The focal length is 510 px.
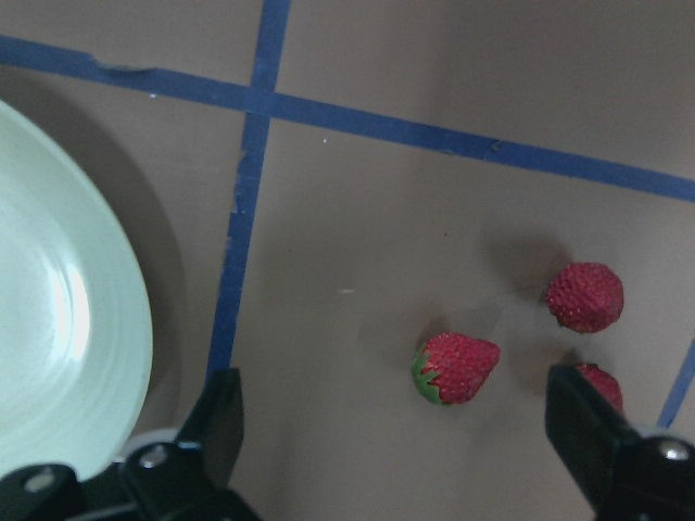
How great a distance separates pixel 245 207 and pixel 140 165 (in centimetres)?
4.4

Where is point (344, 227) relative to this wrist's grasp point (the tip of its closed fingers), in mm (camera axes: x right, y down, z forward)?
(-16, -52, 62)

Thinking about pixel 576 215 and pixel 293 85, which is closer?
pixel 293 85

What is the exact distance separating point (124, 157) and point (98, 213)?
25mm

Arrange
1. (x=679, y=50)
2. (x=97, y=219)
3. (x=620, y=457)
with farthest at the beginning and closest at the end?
1. (x=679, y=50)
2. (x=97, y=219)
3. (x=620, y=457)

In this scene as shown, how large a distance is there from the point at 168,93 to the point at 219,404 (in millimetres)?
129

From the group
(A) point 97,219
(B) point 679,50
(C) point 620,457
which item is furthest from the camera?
(B) point 679,50

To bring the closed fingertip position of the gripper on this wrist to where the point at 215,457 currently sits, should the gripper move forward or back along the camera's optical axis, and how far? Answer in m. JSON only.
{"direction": "back", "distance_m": 0.041}

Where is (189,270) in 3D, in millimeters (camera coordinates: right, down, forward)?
(-72, 5, 218)

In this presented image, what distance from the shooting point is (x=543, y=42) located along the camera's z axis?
20.7 cm

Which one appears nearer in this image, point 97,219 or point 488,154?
point 97,219

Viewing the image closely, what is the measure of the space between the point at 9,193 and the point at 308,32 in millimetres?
130

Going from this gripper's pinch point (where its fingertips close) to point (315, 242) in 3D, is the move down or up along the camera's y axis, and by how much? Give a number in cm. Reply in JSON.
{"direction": "up", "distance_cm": 4.6}

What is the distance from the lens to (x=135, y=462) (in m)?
0.096

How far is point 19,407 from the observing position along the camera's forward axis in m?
0.221

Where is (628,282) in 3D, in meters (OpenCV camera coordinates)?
(0.133, 0.012, 0.248)

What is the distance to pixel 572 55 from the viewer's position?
210 mm

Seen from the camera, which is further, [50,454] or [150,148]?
[50,454]

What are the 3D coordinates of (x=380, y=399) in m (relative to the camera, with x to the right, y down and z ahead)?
(0.012, 0.070, 0.252)

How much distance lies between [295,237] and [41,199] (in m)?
0.098

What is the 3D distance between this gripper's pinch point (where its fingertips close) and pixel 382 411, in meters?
0.102

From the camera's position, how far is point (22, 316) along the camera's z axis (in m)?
0.210

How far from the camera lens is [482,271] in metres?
0.236

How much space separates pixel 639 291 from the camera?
0.821 feet

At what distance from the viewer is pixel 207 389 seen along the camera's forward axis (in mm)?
131

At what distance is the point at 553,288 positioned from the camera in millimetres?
227
